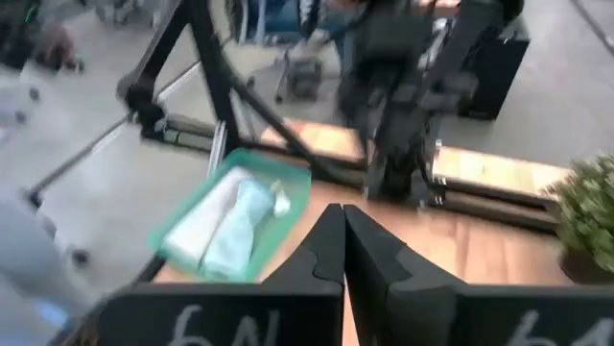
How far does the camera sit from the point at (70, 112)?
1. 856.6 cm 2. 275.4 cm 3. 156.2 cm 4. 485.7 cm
2
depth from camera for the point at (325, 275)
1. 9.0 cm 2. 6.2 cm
2
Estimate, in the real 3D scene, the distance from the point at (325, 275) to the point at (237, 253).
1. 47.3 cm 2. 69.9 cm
1
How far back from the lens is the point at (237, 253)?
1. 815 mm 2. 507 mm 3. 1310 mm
2
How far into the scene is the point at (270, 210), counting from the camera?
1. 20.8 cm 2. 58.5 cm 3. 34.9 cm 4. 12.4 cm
2
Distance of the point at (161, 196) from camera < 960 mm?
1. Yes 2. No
2
